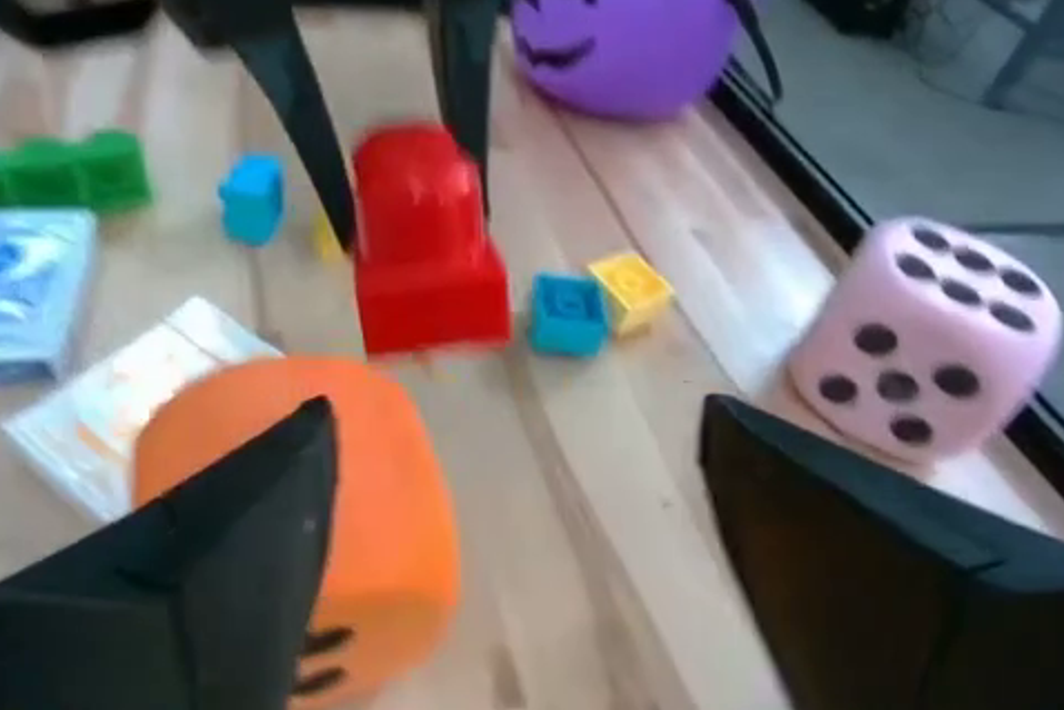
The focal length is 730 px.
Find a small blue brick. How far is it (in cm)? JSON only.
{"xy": [566, 301], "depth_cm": 34.3}
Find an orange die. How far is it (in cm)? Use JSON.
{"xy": [388, 597], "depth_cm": 18.1}
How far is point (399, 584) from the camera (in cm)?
18.1
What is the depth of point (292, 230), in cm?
38.1
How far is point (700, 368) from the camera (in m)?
0.354
